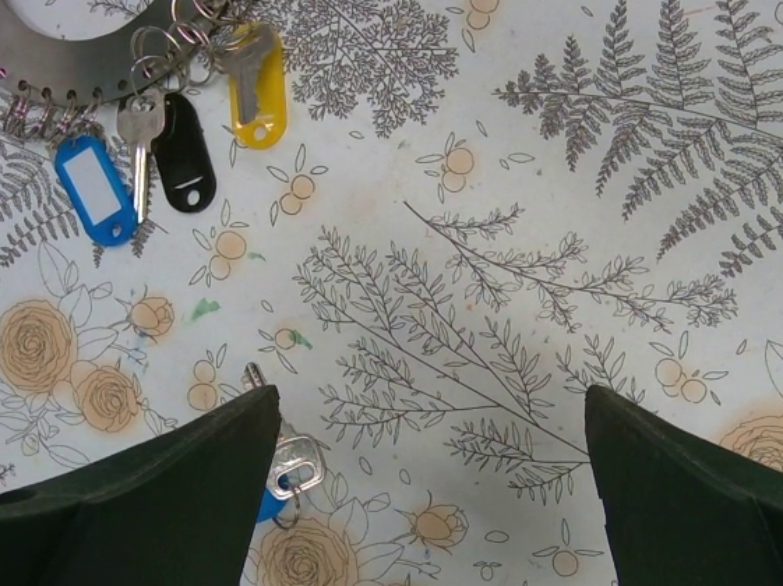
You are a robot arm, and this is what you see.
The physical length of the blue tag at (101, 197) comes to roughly 49 mm.
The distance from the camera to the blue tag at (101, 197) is 220 mm.
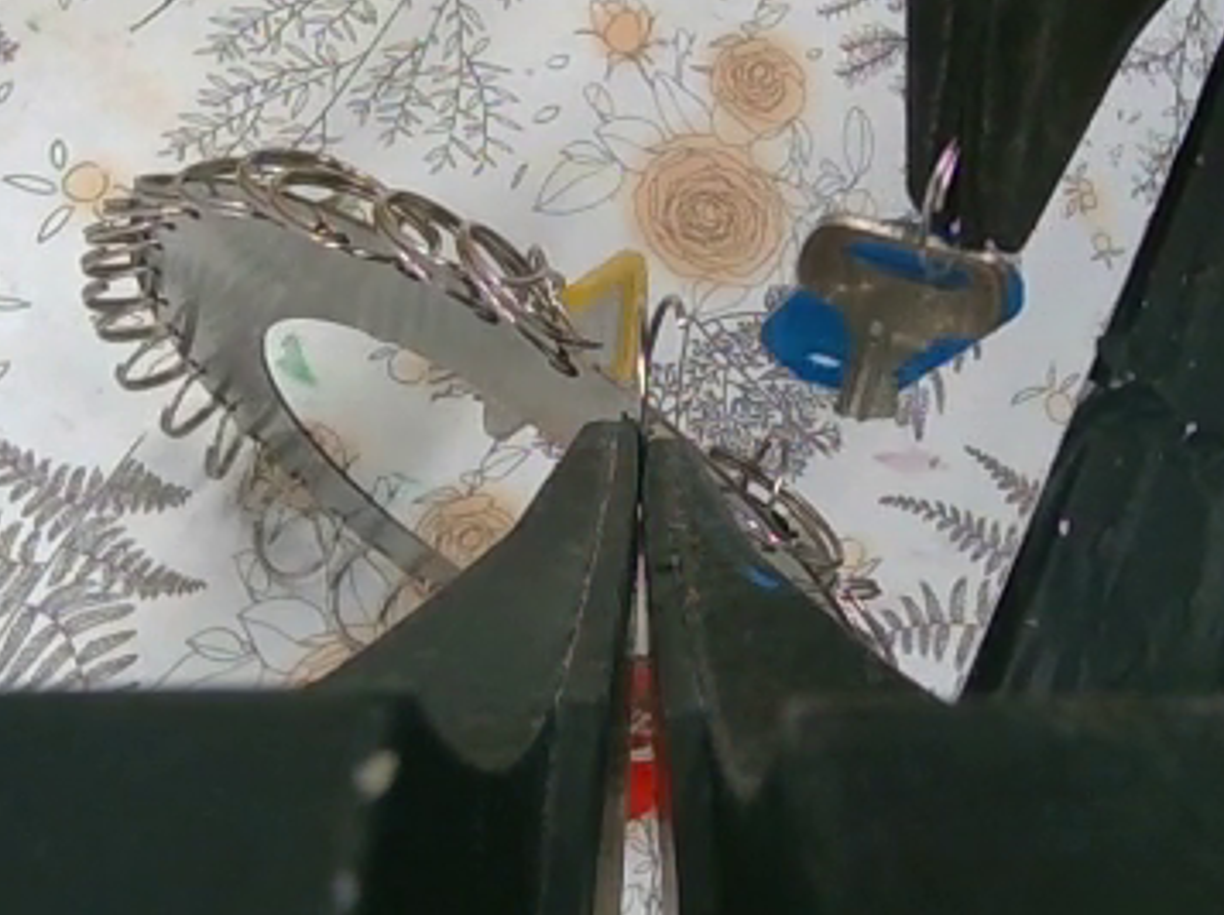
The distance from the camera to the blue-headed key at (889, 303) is 156 mm.
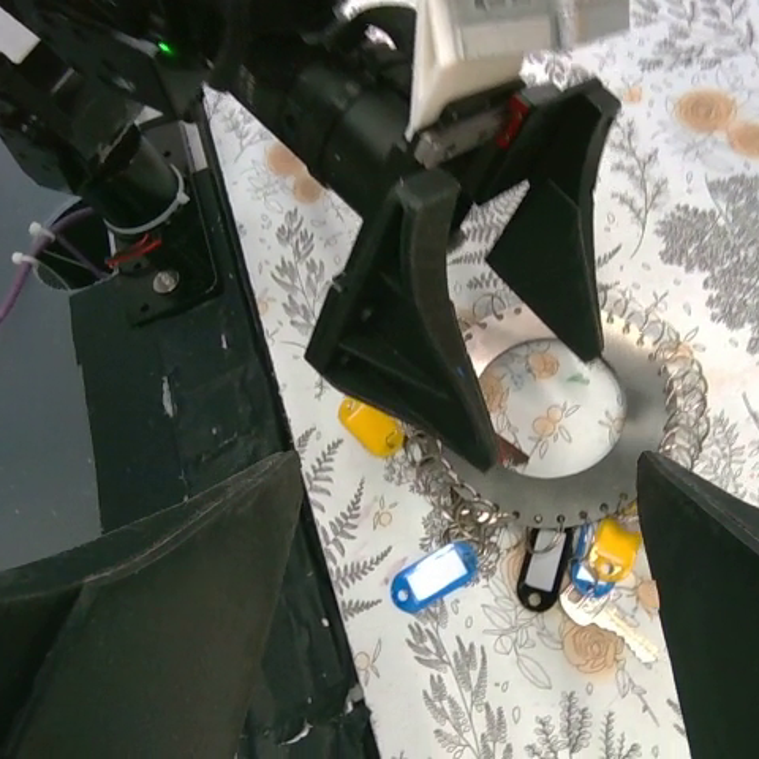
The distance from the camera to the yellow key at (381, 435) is 360 mm.
